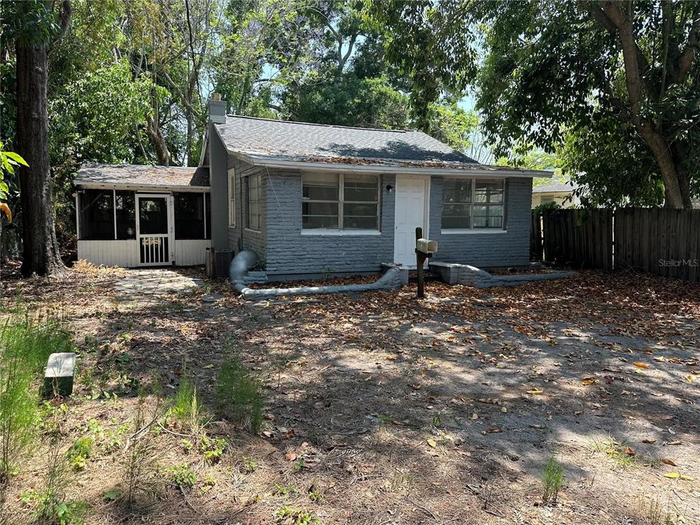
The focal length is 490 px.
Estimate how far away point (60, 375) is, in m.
4.16
